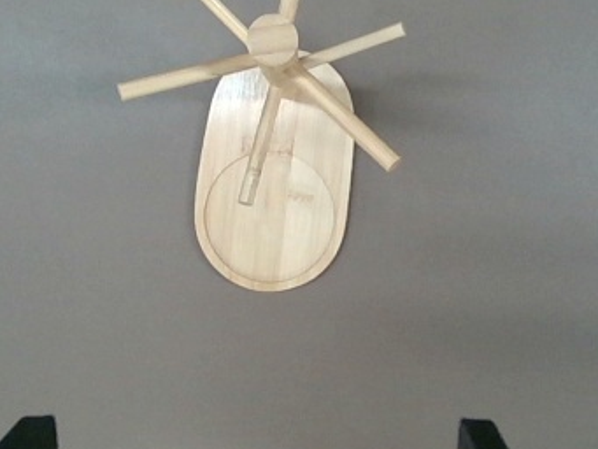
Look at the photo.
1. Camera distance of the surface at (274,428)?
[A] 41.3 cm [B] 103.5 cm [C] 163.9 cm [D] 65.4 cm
D
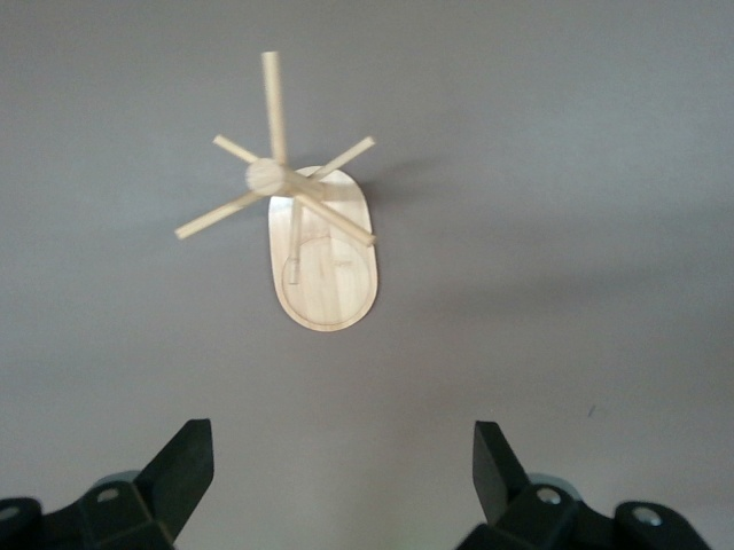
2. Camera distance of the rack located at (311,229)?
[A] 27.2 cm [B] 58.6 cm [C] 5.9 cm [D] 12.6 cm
B
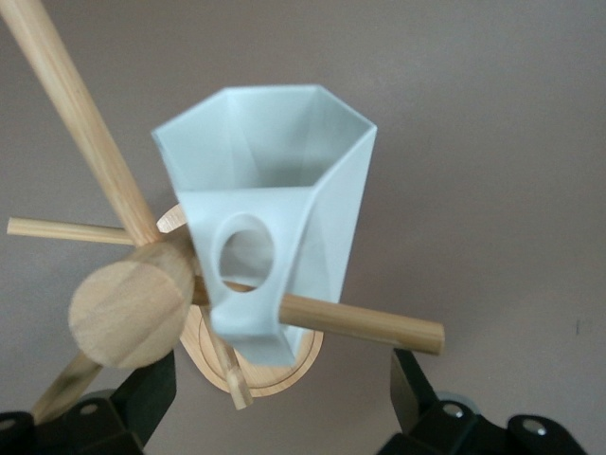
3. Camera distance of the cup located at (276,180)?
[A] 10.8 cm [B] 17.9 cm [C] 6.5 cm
B
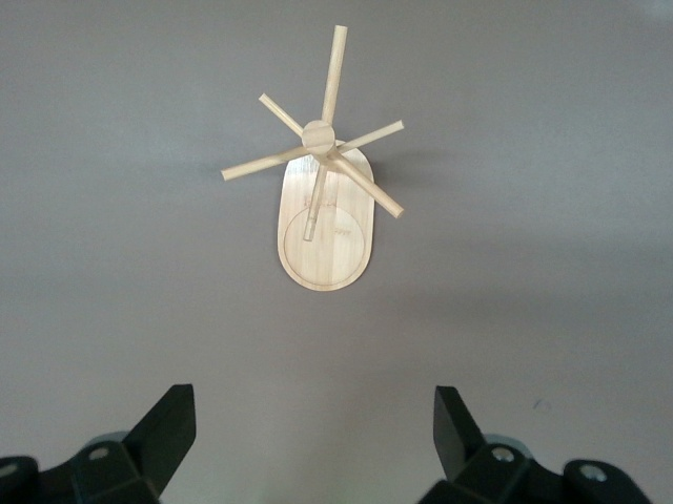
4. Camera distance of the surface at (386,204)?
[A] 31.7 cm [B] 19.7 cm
A
